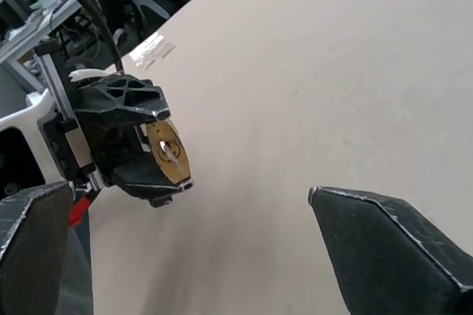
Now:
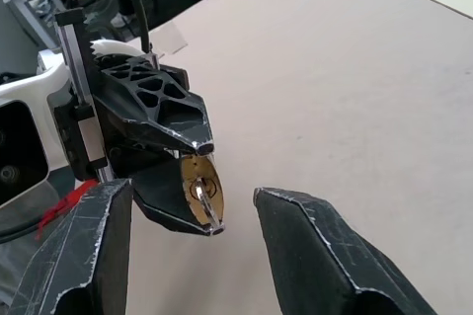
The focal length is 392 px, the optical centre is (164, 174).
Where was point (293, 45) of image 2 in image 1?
[274, 23]
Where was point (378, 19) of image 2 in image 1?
out of view
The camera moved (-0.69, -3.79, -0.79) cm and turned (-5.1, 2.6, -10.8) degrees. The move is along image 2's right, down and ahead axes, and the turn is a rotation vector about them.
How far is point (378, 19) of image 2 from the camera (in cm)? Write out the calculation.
In image 1: out of view, so can't triangulate
Estimated depth ≈ 37.7 cm
